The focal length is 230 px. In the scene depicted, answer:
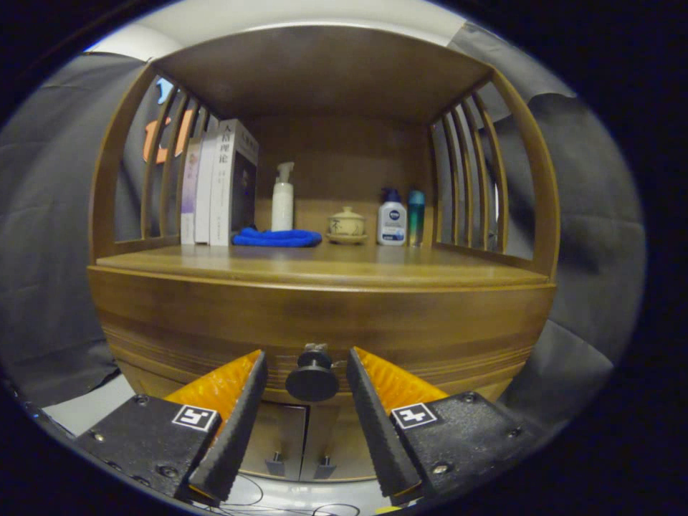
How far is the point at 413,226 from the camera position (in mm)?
519

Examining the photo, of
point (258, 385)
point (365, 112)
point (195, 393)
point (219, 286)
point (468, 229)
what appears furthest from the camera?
point (365, 112)

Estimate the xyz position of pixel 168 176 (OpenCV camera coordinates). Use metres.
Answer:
(-0.291, -0.165, 0.283)

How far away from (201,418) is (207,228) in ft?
1.200

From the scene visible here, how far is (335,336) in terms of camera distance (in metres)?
0.167

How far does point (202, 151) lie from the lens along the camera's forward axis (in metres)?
0.313

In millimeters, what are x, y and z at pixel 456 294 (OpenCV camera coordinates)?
(94, 33, 172)

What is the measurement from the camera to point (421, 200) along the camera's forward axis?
1.635 ft

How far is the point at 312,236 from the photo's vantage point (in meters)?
0.397

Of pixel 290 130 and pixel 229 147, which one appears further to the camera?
pixel 290 130

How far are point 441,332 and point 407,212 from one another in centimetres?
40.7

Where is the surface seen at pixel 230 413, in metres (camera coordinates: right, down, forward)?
(-0.044, 0.076, 0.066)

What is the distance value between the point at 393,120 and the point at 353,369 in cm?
61.3

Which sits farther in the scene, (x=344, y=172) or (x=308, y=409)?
(x=344, y=172)

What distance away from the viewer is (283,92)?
13.58 inches

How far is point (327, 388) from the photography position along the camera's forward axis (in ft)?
0.382

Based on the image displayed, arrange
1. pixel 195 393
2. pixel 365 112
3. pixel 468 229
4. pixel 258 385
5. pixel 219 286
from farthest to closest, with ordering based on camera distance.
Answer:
pixel 365 112
pixel 468 229
pixel 219 286
pixel 258 385
pixel 195 393

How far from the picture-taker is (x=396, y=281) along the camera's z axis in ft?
0.569

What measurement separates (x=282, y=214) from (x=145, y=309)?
35.0 centimetres

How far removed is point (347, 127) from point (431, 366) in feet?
1.872

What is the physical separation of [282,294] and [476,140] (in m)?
0.423

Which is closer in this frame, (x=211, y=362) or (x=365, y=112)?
(x=211, y=362)

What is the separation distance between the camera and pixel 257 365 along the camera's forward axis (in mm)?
116
